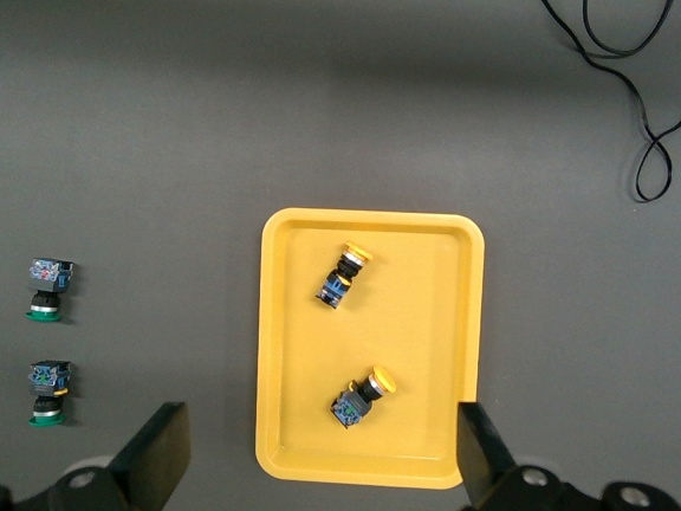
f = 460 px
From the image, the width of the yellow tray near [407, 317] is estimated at 10.5 inches.
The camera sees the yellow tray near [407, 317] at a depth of 22.8 inches.
